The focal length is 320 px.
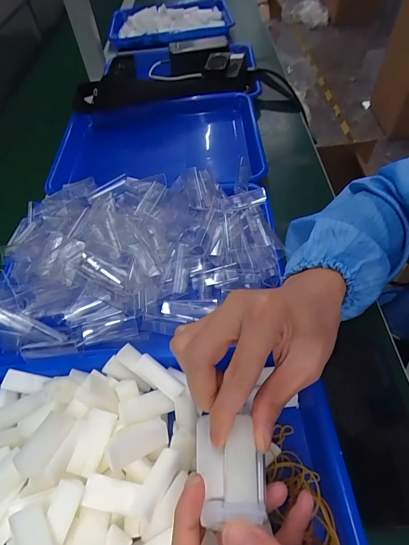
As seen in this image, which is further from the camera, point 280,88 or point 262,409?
point 280,88

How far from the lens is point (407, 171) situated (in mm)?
347

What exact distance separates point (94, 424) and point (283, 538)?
6.21 inches

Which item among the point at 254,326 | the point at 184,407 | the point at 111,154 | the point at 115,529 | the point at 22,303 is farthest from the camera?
the point at 111,154

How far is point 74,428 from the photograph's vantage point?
9.95 inches

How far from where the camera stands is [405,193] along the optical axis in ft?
1.071

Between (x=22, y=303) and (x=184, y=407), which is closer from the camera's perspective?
(x=184, y=407)

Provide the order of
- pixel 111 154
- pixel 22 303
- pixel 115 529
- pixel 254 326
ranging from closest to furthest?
pixel 254 326 → pixel 115 529 → pixel 22 303 → pixel 111 154

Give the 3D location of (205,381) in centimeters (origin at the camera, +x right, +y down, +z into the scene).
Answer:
(0.0, 6.6, 19.4)

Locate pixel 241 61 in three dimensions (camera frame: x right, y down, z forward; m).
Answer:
(0.074, -0.422, 0.642)

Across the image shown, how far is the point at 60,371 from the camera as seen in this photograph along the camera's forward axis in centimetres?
30.6

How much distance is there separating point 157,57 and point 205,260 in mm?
604

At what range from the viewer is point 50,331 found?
0.324m

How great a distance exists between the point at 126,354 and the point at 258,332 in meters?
0.141

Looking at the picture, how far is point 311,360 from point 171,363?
0.142m

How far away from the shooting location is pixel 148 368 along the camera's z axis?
273mm

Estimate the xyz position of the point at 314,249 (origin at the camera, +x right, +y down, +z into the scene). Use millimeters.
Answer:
(100, -20, 289)

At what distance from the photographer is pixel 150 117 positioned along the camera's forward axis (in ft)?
2.028

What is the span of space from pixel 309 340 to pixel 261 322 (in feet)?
0.136

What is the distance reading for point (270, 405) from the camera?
200 millimetres

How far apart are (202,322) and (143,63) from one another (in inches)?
28.70

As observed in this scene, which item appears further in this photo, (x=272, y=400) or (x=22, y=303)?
(x=22, y=303)

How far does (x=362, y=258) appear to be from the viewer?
10.75 inches
